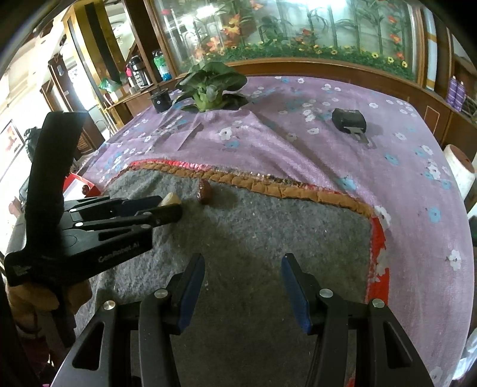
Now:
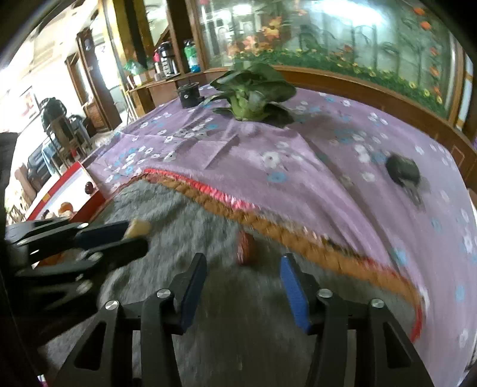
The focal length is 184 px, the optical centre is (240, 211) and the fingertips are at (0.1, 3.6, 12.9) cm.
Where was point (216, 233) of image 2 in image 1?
[184, 189]
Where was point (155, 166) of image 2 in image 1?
[138, 159]
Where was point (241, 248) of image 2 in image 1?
[199, 191]
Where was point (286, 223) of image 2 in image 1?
[235, 171]
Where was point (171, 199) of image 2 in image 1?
[151, 176]
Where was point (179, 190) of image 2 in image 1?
[157, 168]
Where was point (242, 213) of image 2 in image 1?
[202, 172]
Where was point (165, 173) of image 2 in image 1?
[146, 160]
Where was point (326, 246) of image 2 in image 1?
[268, 180]
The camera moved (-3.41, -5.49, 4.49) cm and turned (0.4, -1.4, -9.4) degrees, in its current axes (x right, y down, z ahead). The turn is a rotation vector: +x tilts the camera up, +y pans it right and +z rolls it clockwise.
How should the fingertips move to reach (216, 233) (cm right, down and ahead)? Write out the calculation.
Same point in image 1: (184, 189)
Lens distortion: small
With the camera's turn undone = (184, 189) rotated by (-0.4, 1.4, 9.4) degrees = (193, 182)
Parallax in y = 182 - 233 = -51 px
Pixels from centre = 182 - 211 = -29 px
Depth = (focal length * move down - pixels from centre * move ahead) / parallax = (184 * (-5.49) - (-29) * 4.49) / (-51) = (-1010.16 - (-130.21)) / (-51) = -879.95 / (-51) = 17.3 cm
Right of the camera = (x - centre x) * depth / focal length = (216 - 240) * 17.3 / 184 = -2.3 cm
Down from the camera = (y - centre y) * depth / focal length = (233 - 211) * 17.3 / 184 = 2.1 cm
Offset = (right, down, depth) - fingertips = (-2.3, 2.1, 17.3) - (0.1, 3.6, 12.9) = (-2.4, -1.5, 4.4) cm
Between the fingers? no
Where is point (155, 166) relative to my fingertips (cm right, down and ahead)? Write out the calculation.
Same point in image 1: (138, 159)
Lens distortion: too large to triangulate
Depth by eye ≈ 25.0 cm
Right of the camera ≈ -12.8 cm
Down from the camera ≈ -6.8 cm
Offset = (right, down, depth) - fingertips = (-12.8, -6.8, 25.0) - (0.1, 3.6, 12.9) = (-12.9, -10.4, 12.1) cm
Between the fingers? no
